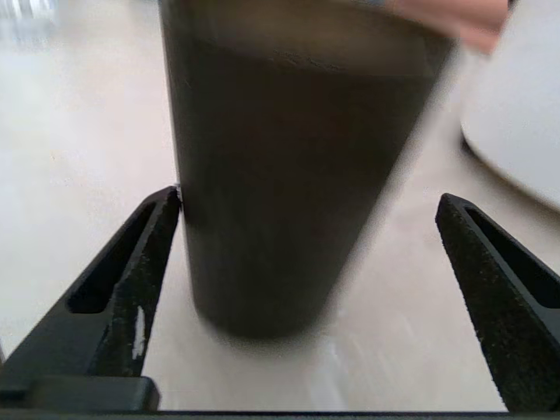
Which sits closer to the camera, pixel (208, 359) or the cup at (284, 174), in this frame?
The cup at (284, 174).
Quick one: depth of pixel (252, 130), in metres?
0.097 m.
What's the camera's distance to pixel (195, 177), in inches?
4.7 in.
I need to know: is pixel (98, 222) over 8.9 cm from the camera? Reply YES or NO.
YES.
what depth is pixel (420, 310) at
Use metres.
0.190 m.
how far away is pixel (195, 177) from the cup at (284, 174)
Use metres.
0.032 m.
